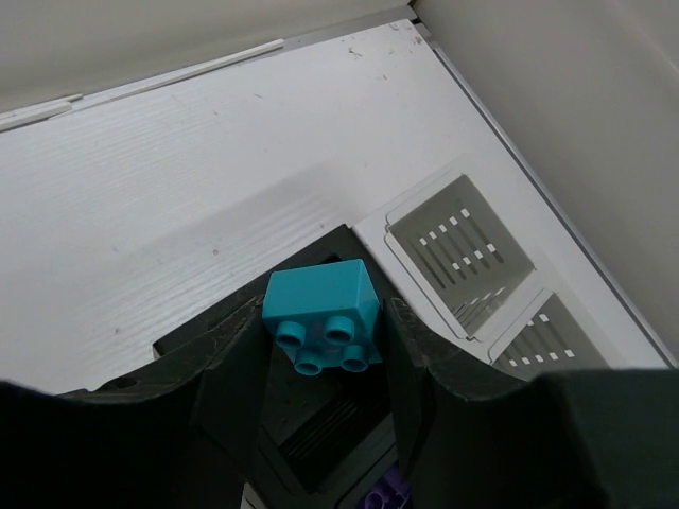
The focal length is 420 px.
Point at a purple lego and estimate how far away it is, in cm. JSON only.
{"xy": [389, 493], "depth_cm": 26.1}
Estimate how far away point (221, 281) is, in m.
0.31
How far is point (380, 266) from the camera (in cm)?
21.5
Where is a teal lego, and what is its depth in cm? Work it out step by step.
Location: (321, 308)
Edge pixels: (267, 328), (376, 313)
Apparent size = √((376 − 267)² + (328 − 313)²) = 110 px
Real size ≈ 3.6 cm
Distance = focal length × real size / apparent size = 420 × 3.6 / 110 = 13.7 cm
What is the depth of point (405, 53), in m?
0.48
